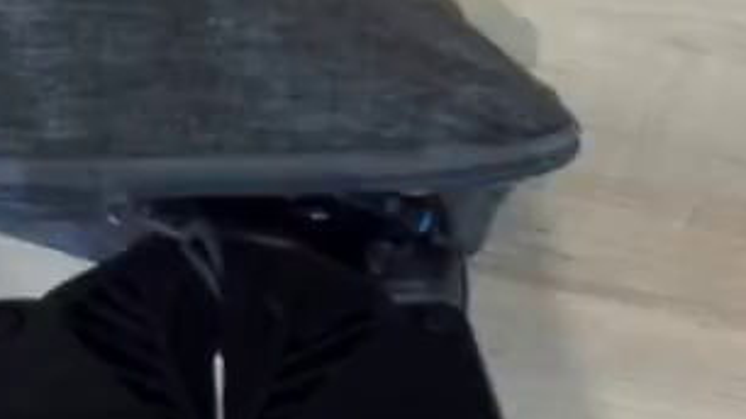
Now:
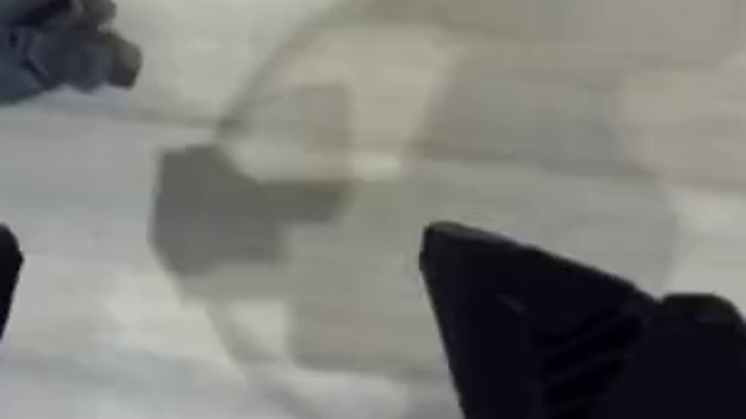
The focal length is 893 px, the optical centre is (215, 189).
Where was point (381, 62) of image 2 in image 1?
out of view
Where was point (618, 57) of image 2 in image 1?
out of view
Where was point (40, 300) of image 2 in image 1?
out of view
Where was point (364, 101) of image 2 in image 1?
out of view
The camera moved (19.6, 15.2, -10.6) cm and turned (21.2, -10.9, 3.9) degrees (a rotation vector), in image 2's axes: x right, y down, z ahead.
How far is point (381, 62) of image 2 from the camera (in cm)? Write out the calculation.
Same point in image 1: out of view, so can't triangulate
Estimated depth ≈ 33.6 cm
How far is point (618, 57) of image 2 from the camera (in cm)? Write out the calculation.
Same point in image 1: out of view, so can't triangulate
Estimated depth ≈ 32.3 cm
